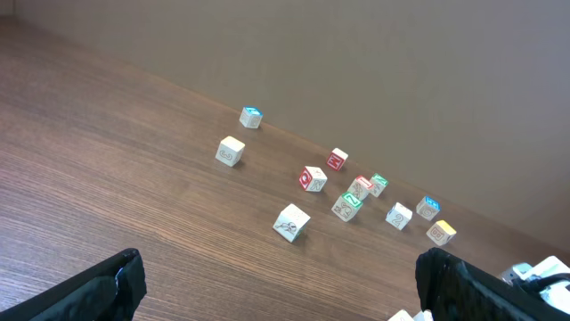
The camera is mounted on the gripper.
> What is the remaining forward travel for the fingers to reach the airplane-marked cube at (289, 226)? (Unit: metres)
Moving straight along its axis, the tool tip reaches the level of the airplane-marked cube at (289, 226) after 0.211 m.
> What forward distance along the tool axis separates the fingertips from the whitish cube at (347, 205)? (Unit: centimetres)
To be level with the whitish cube at (347, 205), the gripper must still advance 29.3 cm.
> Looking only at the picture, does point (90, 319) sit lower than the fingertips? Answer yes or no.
Yes.
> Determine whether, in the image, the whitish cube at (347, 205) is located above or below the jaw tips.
In the image, the whitish cube at (347, 205) is above the jaw tips.
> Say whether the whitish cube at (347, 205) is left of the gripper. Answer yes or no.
No
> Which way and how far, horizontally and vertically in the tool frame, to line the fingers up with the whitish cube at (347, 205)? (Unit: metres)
Aligning the claw with the whitish cube at (347, 205) in the gripper's frame takes 0.094 m to the right and 0.180 m down.
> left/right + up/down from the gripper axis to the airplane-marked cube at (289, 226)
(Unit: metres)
Aligning the claw with the airplane-marked cube at (289, 226) in the gripper's own frame takes 0.005 m to the right and 0.153 m down.
